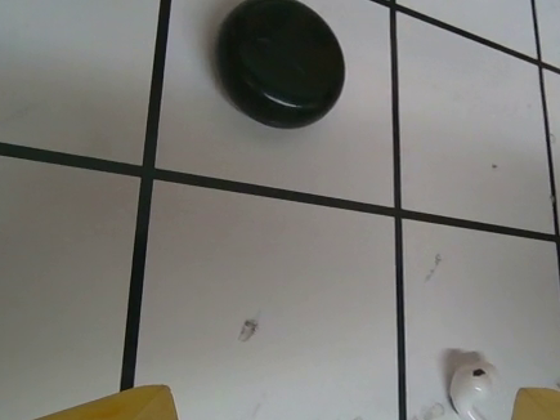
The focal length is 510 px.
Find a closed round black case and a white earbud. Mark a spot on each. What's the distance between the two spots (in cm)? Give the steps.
Closed round black case: pixel (281, 61), depth ≈ 18.0 cm
White earbud: pixel (473, 387), depth ≈ 20.4 cm
Gap across the image ≈ 14.4 cm
Depth gap = 20.4 - 18.0 = 2.4 cm
Total distance = sqrt(gap across the image^2 + depth gap^2) = sqrt(14.4^2 + 2.4^2) = 14.6 cm
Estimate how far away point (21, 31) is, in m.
0.156
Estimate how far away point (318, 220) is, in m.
0.193
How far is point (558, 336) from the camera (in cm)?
24.4
